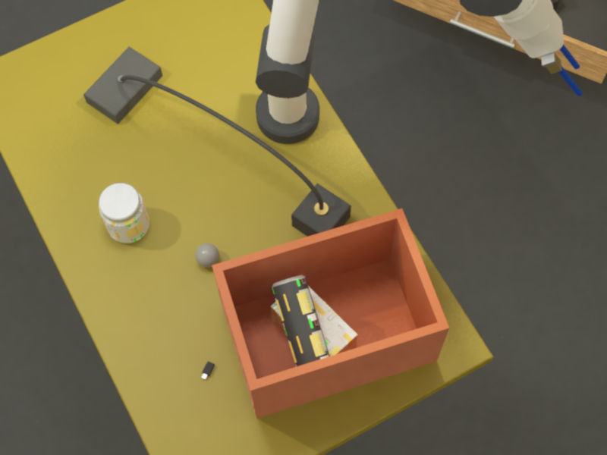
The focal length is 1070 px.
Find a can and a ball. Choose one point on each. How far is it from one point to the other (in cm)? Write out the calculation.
Can: at (300, 320), depth ≈ 158.1 cm
Ball: at (207, 255), depth ≈ 173.6 cm
Difference in the image plane ≈ 17.8 cm
Depth difference = 173.6 - 158.1 = 15.5 cm
Straight-line distance = sqrt(difference in the image plane^2 + depth difference^2) = sqrt(17.8^2 + 15.5^2) = 23.6 cm
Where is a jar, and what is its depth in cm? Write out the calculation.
Position in the image: (124, 212)
Edges: (103, 220), (144, 205)
Apparent size = sqrt((144 - 103)^2 + (220 - 205)^2) = 44 px
Real size ≈ 6.9 cm
Depth = focal length * real size / apparent size = 1070 * 6.9 / 44 = 167.8 cm
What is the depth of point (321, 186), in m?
1.771
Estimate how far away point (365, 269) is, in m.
1.761
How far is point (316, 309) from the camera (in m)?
1.654
